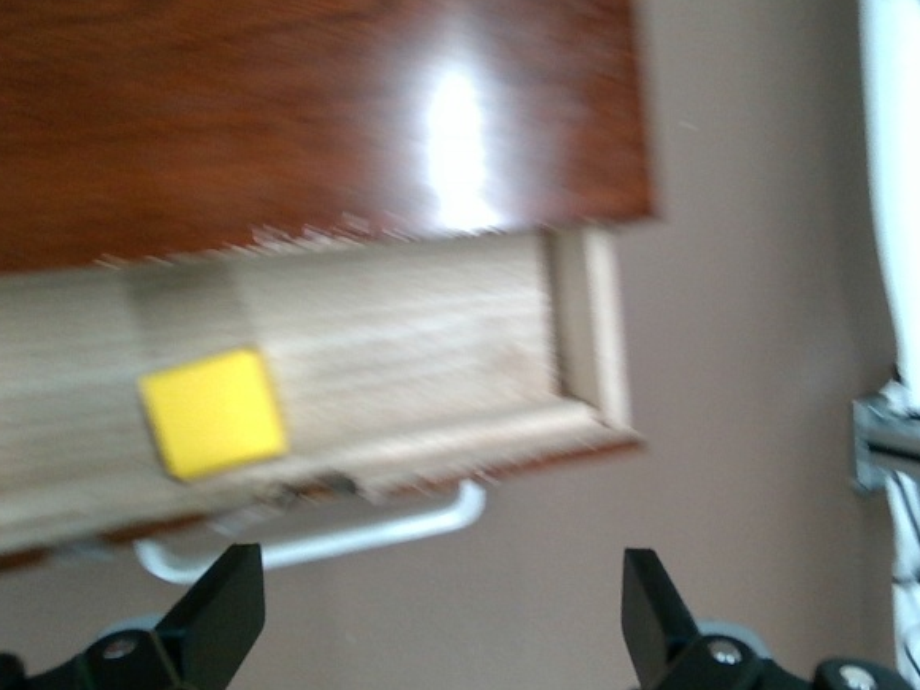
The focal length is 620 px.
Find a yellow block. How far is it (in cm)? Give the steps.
Pixel: (211, 408)
Endpoints: (198, 360), (228, 467)
Size in pixels = √((228 - 198)² + (467 - 360)²) = 111 px
Actual size ≈ 5.4 cm
Depth = focal length × actual size / size in pixels = 620 × 5.4 / 111 = 30.2 cm
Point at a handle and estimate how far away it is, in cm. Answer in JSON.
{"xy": [381, 524], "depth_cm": 32.0}
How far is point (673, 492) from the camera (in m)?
0.53
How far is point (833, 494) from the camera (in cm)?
57.7
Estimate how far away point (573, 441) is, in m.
0.31
